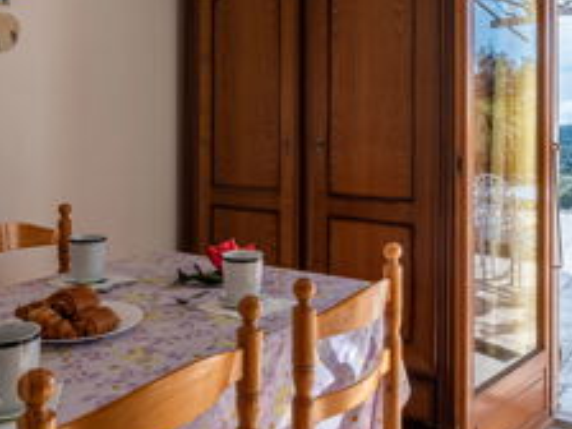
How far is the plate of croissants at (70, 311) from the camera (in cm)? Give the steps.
Edges: (14, 312), (143, 317)
Actual span ≈ 26.5 cm
Span in the image = sqrt((143 - 14)^2 + (317 - 312)^2) = 129 px
Focal length ≈ 680 px
Distance = focal length * actual span / span in the image = 680 * 26.5 / 129 = 139.7 cm
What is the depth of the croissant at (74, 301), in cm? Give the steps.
Edges: (52, 308), (96, 292)
Actual span ≈ 9.9 cm
Span in the image = sqrt((96 - 52)^2 + (308 - 292)^2) = 47 px
Distance = focal length * actual span / span in the image = 680 * 9.9 / 47 = 143.2 cm
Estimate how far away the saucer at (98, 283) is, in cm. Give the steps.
Edges: (49, 281), (135, 281)
Actual span ≈ 22.9 cm
Span in the image = 135 - 49 = 86 px
Distance = focal length * actual span / span in the image = 680 * 22.9 / 86 = 181.1 cm
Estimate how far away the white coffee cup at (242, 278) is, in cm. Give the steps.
Edges: (237, 249), (237, 306)
Actual span ≈ 13.8 cm
Span in the image = 306 - 249 = 57 px
Distance = focal length * actual span / span in the image = 680 * 13.8 / 57 = 164.6 cm
